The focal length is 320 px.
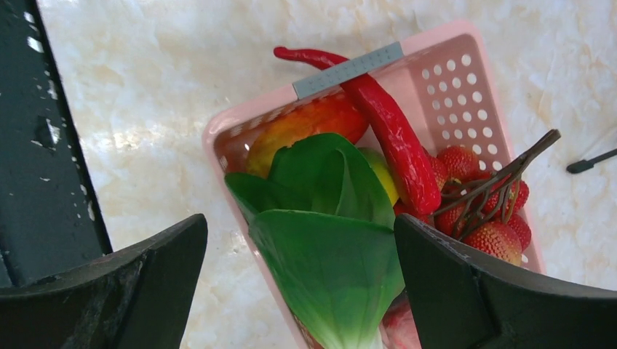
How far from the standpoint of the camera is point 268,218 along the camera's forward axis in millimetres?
144

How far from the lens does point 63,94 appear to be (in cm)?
23.1

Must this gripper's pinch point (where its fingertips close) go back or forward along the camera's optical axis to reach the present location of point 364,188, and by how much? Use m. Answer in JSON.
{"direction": "forward", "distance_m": 0.033}

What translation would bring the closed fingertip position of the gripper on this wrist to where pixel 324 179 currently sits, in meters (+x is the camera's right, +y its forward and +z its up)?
(0.014, 0.051, 0.019)

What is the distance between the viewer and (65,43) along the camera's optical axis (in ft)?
0.747

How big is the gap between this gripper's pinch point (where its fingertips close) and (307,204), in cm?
6.2

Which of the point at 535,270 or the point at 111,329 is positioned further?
the point at 535,270

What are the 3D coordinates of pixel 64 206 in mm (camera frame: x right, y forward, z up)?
(-185, 235, -22)

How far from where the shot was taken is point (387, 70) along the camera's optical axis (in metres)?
0.286

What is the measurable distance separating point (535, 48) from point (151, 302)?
16.75 inches

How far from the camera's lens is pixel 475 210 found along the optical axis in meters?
0.229

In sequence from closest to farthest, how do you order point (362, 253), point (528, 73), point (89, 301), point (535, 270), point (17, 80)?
point (89, 301)
point (362, 253)
point (17, 80)
point (535, 270)
point (528, 73)

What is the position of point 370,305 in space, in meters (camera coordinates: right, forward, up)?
(0.034, 0.172, -0.070)

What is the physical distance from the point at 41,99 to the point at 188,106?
0.330ft

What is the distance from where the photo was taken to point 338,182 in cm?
18.9

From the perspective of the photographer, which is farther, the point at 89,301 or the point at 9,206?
the point at 9,206

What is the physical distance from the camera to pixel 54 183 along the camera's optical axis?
0.762 ft

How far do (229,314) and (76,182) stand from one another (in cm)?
16.5

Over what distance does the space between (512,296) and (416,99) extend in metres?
0.268

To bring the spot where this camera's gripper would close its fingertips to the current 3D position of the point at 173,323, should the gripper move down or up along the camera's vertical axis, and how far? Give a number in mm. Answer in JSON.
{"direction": "down", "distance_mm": 32}

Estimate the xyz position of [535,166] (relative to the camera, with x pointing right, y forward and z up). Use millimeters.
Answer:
(260, 358, 11)

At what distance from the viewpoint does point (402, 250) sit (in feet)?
0.448

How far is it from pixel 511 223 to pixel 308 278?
172 mm

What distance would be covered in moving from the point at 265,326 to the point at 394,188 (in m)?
0.177

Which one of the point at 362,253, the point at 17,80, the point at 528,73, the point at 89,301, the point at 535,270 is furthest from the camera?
the point at 528,73

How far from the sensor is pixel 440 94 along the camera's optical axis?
0.909ft

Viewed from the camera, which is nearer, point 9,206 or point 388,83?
point 9,206
